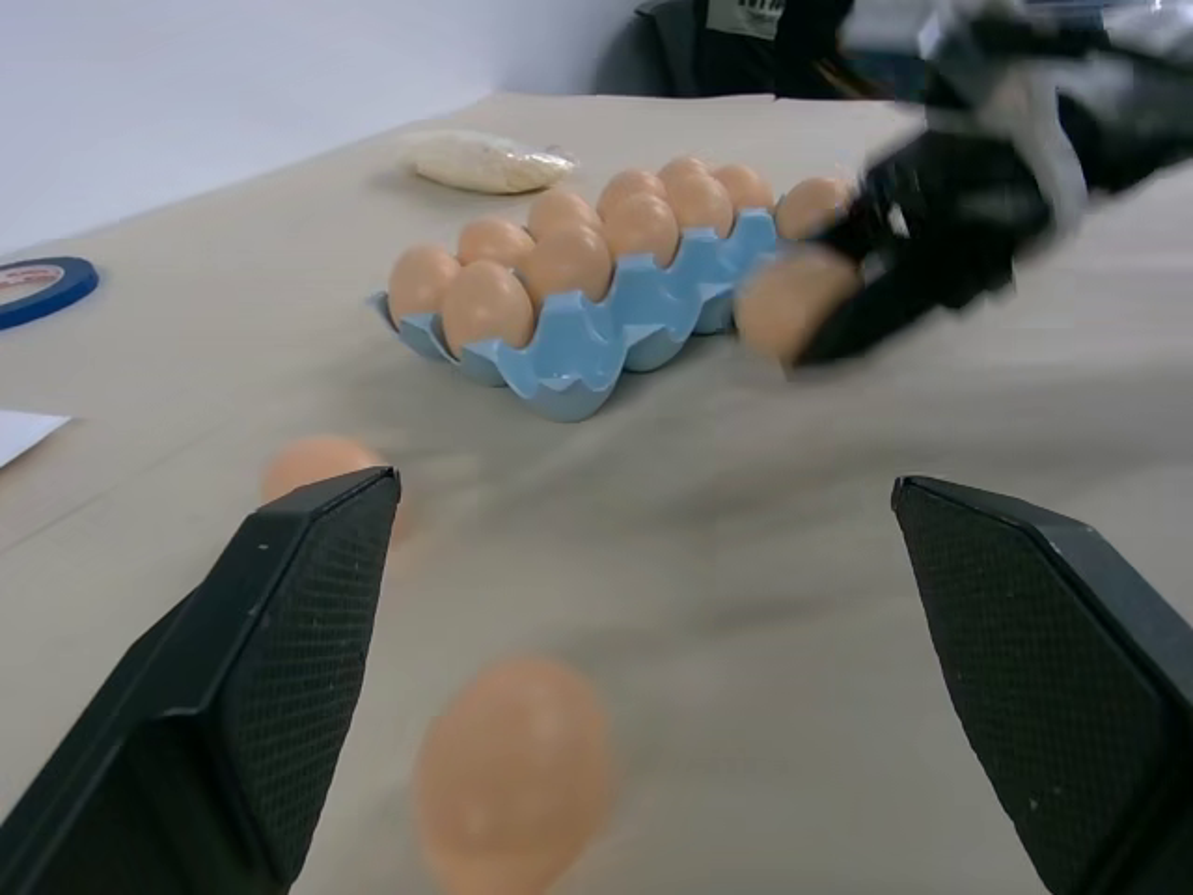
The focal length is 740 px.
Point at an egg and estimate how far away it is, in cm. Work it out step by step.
Location: (487, 302)
Edge pixels: (441, 312), (528, 299)
Span in pixels = √((528 − 441)² + (312 − 299)²) = 88 px
Actual span ≈ 3.7 cm
Depth = focal length × actual span ÷ span in pixels = 740 × 3.7 ÷ 88 = 31.1 cm
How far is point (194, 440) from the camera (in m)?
0.312
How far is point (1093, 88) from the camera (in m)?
0.210
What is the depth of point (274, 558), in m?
0.070
